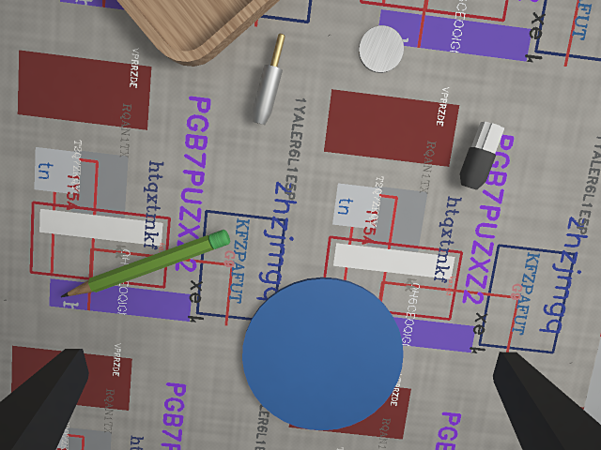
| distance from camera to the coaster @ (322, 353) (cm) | 28.7 |
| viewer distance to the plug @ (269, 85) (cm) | 25.5 |
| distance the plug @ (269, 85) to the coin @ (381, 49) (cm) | 6.6 |
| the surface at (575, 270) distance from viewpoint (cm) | 28.4 |
